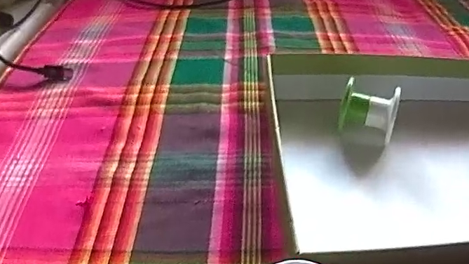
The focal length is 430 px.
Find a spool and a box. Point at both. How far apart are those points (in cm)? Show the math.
Spool: at (363, 110), depth ≈ 23.9 cm
Box: at (460, 192), depth ≈ 22.9 cm
Gap in the image plane ≈ 7.1 cm
Depth gap = 23.9 - 22.9 = 1.0 cm
Distance = √(gap in the image plane² + depth gap²) = √(7.1² + 1.0²) = 7.2 cm
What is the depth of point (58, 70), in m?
0.28
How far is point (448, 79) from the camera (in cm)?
27.7
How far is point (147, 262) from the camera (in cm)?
18.7
